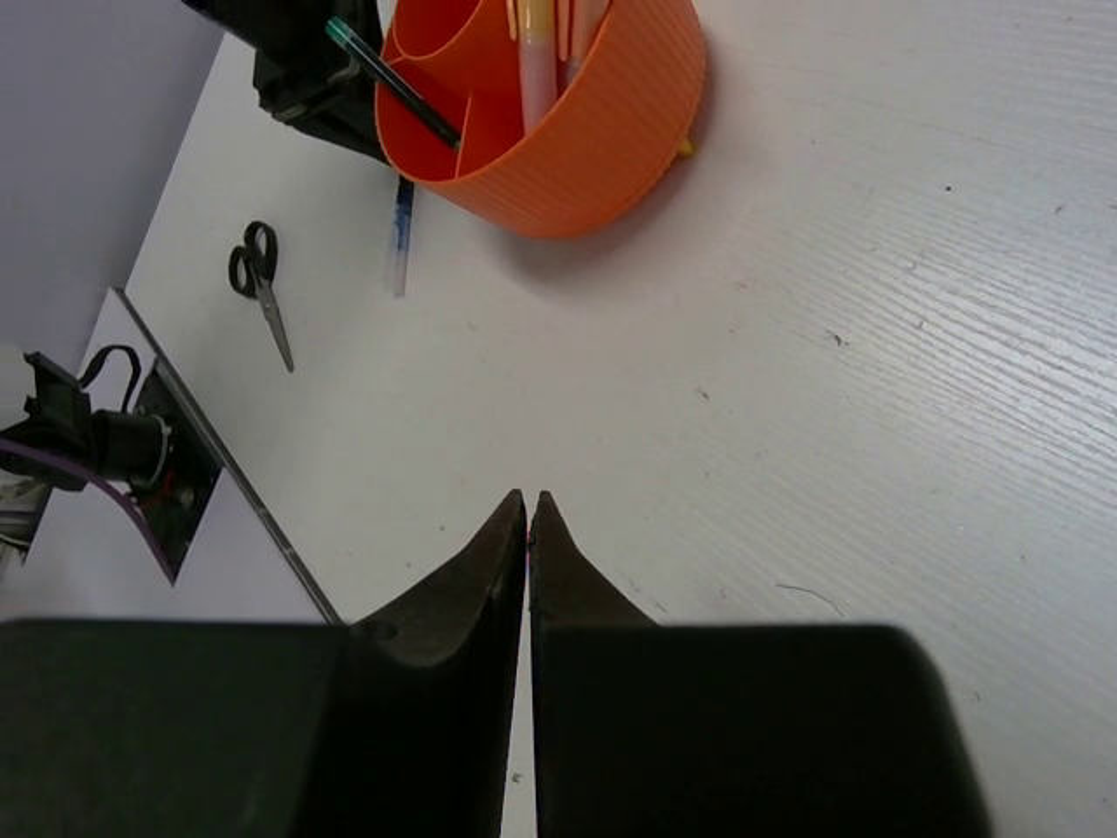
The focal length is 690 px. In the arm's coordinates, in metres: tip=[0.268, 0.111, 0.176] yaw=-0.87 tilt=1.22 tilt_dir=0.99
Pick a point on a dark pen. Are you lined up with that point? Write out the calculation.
Dark pen: pixel (393, 82)
Spot straight below the gripper: (790, 545)
Error right in the image: about -0.145 m
Error up in the image: about 0.225 m
Image right, in the arm's axes = (cos(yaw), sin(yaw)) = (cos(-0.87), sin(-0.87)) = (0.645, -0.764)
Image up, in the arm's axes = (-sin(yaw), cos(yaw)) = (0.764, 0.645)
Move = error right * image right + error up * image up = -0.145 * (0.645, -0.764) + 0.225 * (0.764, 0.645) = (0.078, 0.256) m
Goal = tip + move = (0.268, 0.111) + (0.078, 0.256) = (0.346, 0.367) m
Length of the move = sqrt(0.078^2 + 0.256^2) = 0.268 m
Lined up (within 0.02 m)? 0.268 >= 0.02, so no
